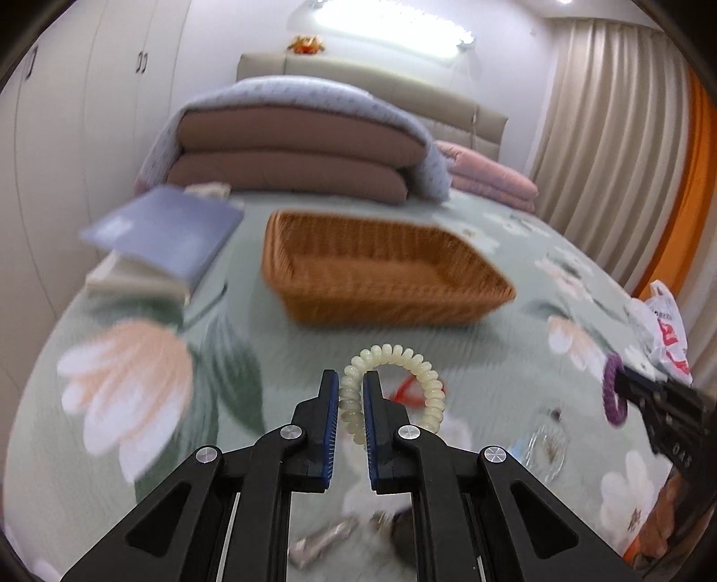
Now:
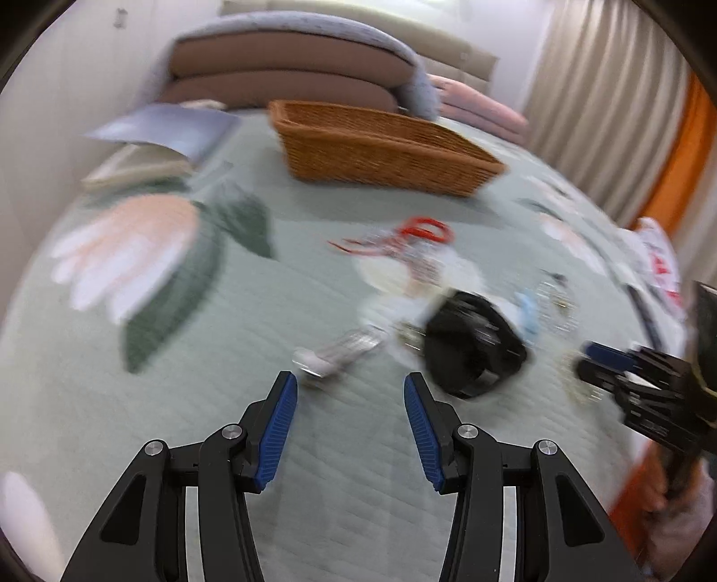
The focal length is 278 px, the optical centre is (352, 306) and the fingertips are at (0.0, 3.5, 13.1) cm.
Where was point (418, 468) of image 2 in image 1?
out of view
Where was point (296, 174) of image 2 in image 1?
[293, 315]
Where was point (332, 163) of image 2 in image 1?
[328, 312]
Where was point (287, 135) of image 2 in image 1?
[278, 292]
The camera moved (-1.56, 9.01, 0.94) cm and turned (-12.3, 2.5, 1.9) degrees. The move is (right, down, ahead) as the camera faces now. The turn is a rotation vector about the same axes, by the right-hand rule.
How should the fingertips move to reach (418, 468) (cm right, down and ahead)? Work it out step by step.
Same point in image 1: out of view, so can't triangulate
Depth by eye ~ 11.2 cm
Right of the camera ~ 3.1 cm
Down from the camera ~ 7.7 cm
From the fingertips = (right, down, depth) - fingertips = (3.1, 7.7, 11.2) - (0.0, 3.5, 13.1) = (3.1, 4.2, -1.9) cm
Between the fingers? no
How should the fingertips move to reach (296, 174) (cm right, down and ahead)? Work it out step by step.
Same point in image 1: (293, 315)
Lens distortion: too large to triangulate
Depth by eye ~ 25.7 cm
Right of the camera ~ -5.7 cm
Down from the camera ~ -13.5 cm
From the fingertips = (right, down, depth) - fingertips = (-5.7, -13.5, 25.7) - (0.0, 3.5, 13.1) = (-5.7, -17.0, 12.6) cm
Between the fingers? no
